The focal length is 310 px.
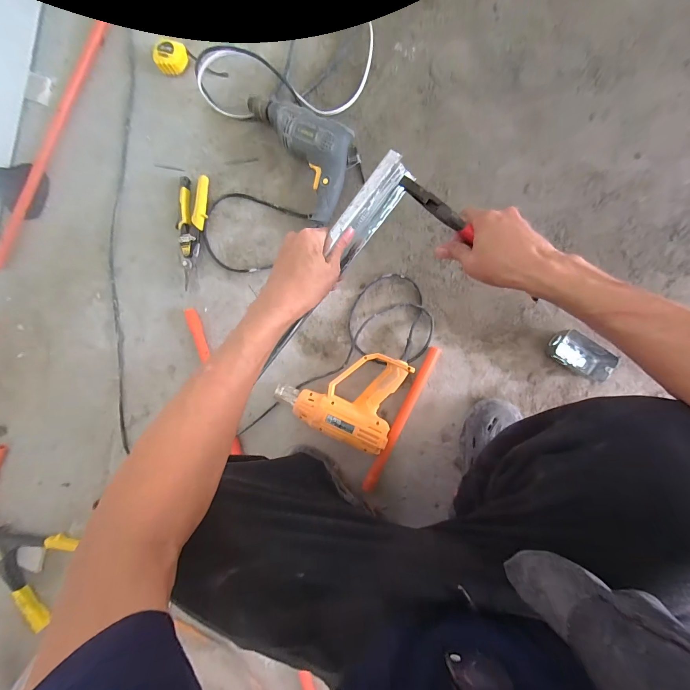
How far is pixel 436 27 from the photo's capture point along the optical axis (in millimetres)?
660

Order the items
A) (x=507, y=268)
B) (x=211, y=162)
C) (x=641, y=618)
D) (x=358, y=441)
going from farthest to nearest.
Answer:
1. (x=211, y=162)
2. (x=358, y=441)
3. (x=507, y=268)
4. (x=641, y=618)

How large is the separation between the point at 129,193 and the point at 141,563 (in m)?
0.820

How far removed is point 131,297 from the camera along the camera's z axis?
28.50 inches

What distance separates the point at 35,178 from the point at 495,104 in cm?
107.6

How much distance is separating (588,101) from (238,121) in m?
0.738

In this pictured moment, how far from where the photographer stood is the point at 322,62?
68.9cm

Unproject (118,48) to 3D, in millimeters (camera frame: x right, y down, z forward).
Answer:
(-552, -723, 759)

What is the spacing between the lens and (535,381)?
2.008 feet

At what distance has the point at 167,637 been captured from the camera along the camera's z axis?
18.4 cm

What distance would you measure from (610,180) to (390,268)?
45.3 centimetres

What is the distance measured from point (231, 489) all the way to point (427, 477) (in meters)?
0.451

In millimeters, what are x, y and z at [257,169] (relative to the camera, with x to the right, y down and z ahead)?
(-195, -393, 697)

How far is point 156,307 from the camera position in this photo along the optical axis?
2.342 feet

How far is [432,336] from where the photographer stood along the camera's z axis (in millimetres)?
634

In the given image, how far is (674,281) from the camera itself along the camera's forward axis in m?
0.588

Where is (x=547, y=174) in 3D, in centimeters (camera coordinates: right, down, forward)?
(39.7, -33.5, 61.1)

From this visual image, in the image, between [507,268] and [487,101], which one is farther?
[487,101]

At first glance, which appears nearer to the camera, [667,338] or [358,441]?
[667,338]

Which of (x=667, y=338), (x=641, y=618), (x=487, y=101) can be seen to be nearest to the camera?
(x=641, y=618)

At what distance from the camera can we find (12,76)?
0.825m

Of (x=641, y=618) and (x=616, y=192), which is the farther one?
(x=616, y=192)

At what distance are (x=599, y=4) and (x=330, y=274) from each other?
0.859 meters
